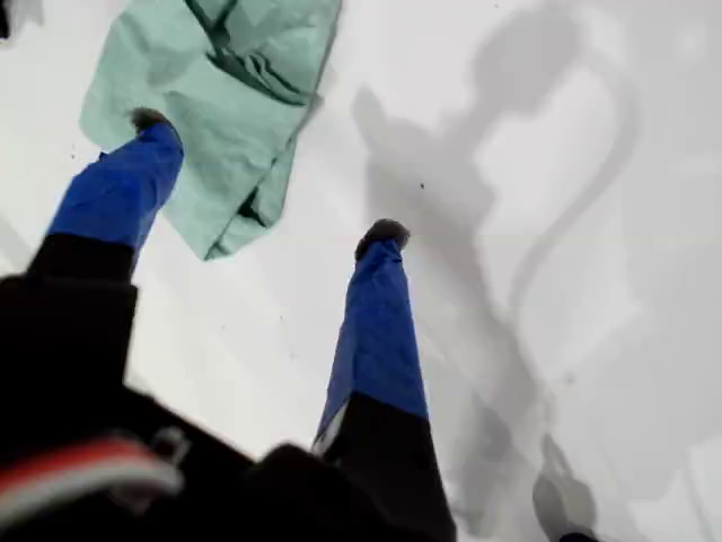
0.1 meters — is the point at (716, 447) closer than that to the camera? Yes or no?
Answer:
no
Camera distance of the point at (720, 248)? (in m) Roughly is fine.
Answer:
Relative to the camera, the point at (720, 248) sits at a depth of 0.26 meters.
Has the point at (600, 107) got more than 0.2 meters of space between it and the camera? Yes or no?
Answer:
yes
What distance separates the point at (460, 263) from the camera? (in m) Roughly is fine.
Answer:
The point at (460, 263) sits 0.31 meters from the camera.
